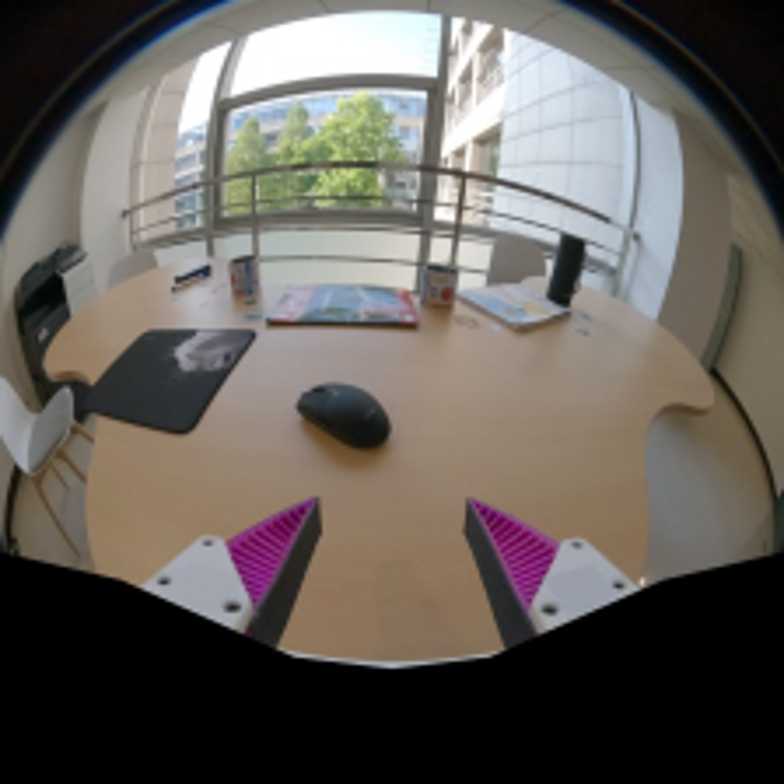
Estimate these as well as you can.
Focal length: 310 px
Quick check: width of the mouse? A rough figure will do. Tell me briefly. The mouse measures 5 cm across.
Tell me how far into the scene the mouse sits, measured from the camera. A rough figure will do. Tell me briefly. The depth at the mouse is 31 cm.
